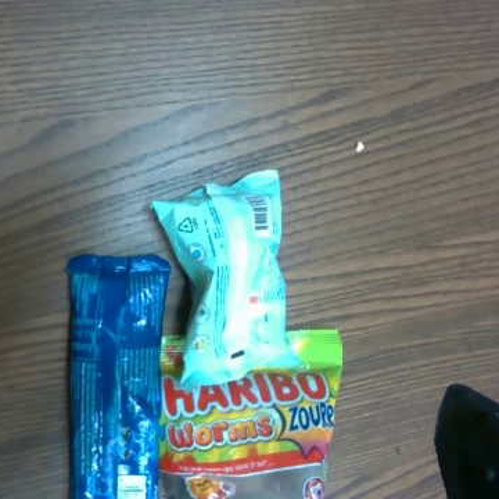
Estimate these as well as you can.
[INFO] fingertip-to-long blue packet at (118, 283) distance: 18.1cm
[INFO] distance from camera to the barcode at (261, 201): 27.6cm
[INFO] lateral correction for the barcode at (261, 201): right
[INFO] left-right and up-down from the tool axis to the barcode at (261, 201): 4.1cm right; 2.3cm down
